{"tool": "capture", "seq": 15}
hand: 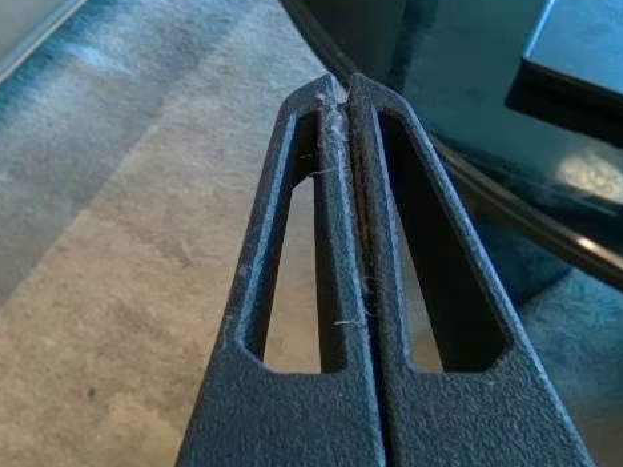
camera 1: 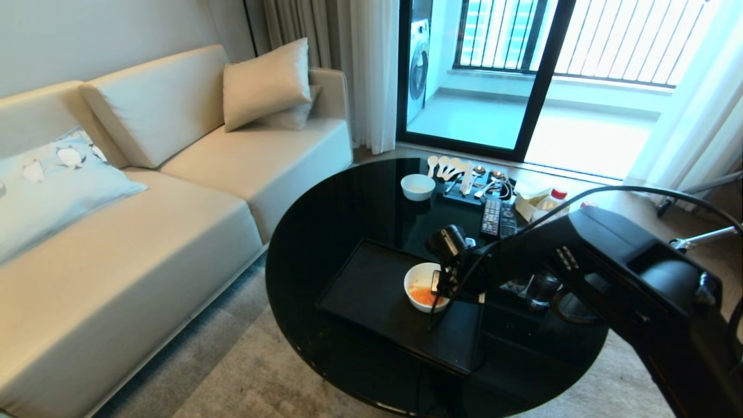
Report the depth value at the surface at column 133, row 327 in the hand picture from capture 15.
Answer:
37.0 in
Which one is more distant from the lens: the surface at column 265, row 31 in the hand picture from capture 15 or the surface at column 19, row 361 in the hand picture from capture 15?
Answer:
The surface at column 265, row 31 in the hand picture from capture 15
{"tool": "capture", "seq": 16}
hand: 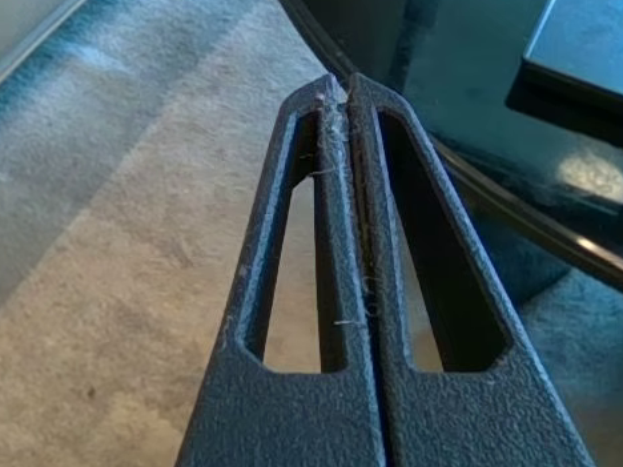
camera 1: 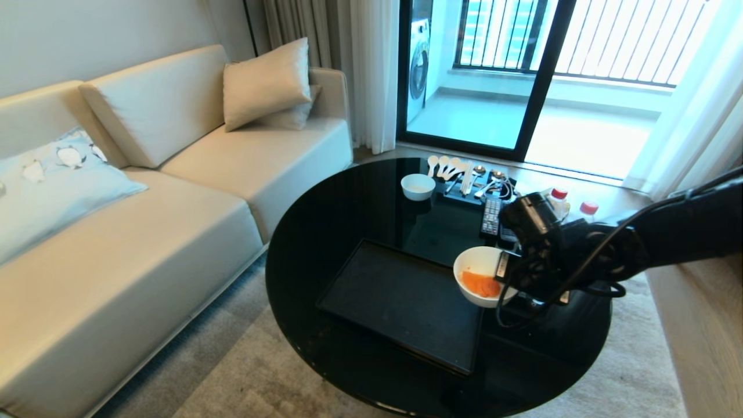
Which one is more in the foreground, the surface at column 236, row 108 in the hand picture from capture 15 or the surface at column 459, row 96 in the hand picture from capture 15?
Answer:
The surface at column 459, row 96 in the hand picture from capture 15
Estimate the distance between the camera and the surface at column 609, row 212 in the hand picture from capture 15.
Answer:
19.8 in
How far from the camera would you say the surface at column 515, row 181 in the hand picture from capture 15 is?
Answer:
20.2 in
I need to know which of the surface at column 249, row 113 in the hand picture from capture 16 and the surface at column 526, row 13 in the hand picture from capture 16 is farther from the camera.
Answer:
The surface at column 249, row 113 in the hand picture from capture 16
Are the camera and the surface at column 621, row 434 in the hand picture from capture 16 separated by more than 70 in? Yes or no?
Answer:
No
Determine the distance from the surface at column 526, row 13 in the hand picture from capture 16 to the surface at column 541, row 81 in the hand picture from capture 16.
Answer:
3.1 in
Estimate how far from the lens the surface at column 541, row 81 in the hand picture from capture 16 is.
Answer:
22.0 in
